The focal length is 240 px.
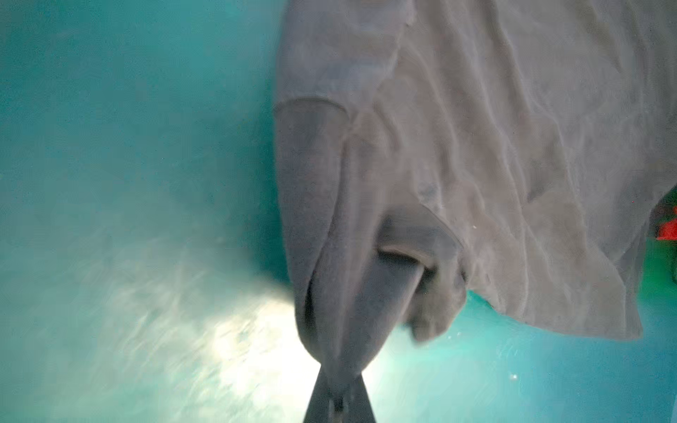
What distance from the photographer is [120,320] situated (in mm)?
133

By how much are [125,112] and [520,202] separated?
0.316 m

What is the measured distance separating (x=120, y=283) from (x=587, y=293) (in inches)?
18.59

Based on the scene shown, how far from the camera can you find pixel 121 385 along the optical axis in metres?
0.136

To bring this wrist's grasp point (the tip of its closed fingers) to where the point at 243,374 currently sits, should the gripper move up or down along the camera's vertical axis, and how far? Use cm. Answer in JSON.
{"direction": "down", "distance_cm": 4.5}

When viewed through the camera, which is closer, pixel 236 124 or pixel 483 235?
pixel 236 124

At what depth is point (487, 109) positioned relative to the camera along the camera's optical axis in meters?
0.194

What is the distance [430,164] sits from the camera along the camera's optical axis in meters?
0.184

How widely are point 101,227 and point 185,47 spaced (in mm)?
106

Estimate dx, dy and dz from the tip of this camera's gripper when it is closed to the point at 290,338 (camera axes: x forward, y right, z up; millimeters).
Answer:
(75, -31, -26)

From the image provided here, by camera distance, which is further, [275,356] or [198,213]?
[275,356]

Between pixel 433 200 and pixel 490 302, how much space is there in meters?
0.126

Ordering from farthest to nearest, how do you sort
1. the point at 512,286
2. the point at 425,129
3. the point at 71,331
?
the point at 512,286, the point at 425,129, the point at 71,331

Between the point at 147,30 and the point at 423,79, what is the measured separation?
6.85 inches

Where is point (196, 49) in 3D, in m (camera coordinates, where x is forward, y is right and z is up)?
(0.138, -0.081, 0.095)

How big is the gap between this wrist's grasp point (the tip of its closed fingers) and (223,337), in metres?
0.095

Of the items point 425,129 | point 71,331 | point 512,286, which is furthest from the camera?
point 512,286

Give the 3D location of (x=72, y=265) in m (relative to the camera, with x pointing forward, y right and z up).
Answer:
(0.125, -0.139, -0.021)

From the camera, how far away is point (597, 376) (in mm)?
328

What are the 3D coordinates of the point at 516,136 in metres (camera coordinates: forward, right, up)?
(0.224, 0.172, 0.077)

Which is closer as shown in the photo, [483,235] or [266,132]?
[266,132]

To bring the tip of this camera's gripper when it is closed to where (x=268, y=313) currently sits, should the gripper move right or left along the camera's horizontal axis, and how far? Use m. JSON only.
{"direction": "left", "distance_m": 0.045}

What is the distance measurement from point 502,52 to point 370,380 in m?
0.286

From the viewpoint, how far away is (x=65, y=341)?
0.126 meters

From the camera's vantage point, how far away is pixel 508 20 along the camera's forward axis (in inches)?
8.34

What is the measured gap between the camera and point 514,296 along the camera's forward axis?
243 millimetres

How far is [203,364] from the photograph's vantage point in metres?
0.150
